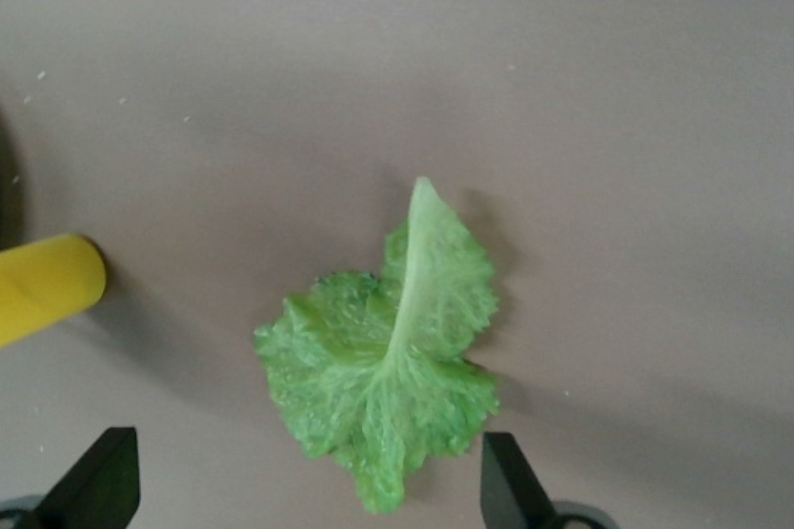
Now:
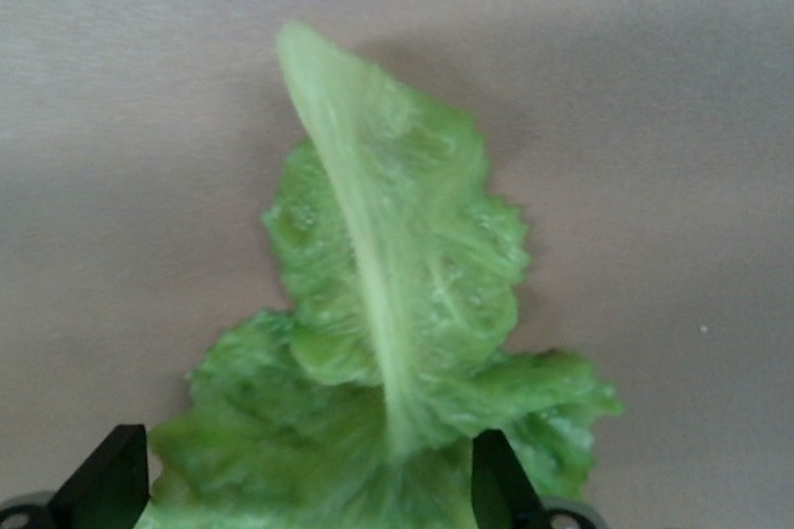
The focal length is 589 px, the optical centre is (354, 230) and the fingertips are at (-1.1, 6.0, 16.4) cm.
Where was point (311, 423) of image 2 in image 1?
[355, 335]
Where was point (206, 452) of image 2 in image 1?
[304, 317]
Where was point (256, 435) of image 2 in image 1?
[328, 325]
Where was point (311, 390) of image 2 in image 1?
[364, 321]
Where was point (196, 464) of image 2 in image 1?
[297, 320]
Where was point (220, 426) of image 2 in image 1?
[316, 310]
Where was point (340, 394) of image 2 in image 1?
[374, 331]
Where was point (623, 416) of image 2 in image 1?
[499, 418]
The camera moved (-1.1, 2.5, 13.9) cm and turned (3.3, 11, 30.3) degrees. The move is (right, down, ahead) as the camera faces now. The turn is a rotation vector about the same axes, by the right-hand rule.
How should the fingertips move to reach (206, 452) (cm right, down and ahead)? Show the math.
Match in image 1: (304, 317)
Lens distortion: too large to triangulate
Estimated depth ≈ 14.5 cm
Right of the camera = (x - centre x) × depth / focal length = (206 - 354) × 14.5 / 589 = -3.6 cm
Down from the camera = (y - centre y) × depth / focal length = (452 - 230) × 14.5 / 589 = 5.5 cm
Offset = (right, down, depth) - fingertips = (-3.6, 5.5, 14.5) - (-1.1, 6.0, 16.4) = (-2.5, -0.5, -1.9) cm
Between the fingers? maybe
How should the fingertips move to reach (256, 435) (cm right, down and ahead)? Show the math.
Match in image 1: (328, 325)
Lens distortion: too large to triangulate
Estimated depth ≈ 14.6 cm
Right of the camera = (x - centre x) × depth / focal length = (256 - 354) × 14.6 / 589 = -2.4 cm
Down from the camera = (y - centre y) × depth / focal length = (435 - 230) × 14.6 / 589 = 5.1 cm
Offset = (right, down, depth) - fingertips = (-2.4, 5.1, 14.6) - (-1.1, 6.0, 16.4) = (-1.3, -0.9, -1.8) cm
Between the fingers? maybe
